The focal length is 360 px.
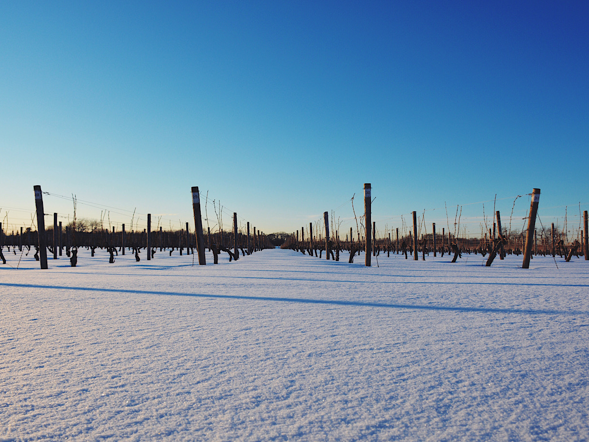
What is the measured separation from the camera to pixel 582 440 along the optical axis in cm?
133

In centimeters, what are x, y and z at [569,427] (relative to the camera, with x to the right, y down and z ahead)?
(109, 82, 141)

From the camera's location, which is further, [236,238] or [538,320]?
[236,238]

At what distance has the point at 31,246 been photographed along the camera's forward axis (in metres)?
59.7

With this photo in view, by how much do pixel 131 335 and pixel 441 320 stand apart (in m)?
2.63

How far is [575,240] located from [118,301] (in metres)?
21.9

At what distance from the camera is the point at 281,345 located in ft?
8.21

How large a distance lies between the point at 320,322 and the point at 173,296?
240cm

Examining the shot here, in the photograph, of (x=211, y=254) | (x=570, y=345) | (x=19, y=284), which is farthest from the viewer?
(x=211, y=254)

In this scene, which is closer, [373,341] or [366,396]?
[366,396]

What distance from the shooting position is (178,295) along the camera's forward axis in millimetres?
4916

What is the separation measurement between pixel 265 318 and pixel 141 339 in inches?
43.8

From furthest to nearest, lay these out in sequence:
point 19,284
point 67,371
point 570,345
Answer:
point 19,284
point 570,345
point 67,371

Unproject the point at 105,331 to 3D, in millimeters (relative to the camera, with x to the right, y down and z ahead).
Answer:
(-1520, 894, 2923)

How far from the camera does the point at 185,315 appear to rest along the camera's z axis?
356 centimetres

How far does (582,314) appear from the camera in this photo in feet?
11.3

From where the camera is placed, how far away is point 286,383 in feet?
6.05

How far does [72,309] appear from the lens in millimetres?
3900

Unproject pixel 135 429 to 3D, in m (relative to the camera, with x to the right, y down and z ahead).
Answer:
(-0.62, 0.82, 1.42)

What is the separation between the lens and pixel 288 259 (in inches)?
691

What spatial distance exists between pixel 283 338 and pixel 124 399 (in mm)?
1222

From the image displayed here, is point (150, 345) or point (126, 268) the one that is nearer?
point (150, 345)

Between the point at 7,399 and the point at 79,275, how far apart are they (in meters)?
7.44
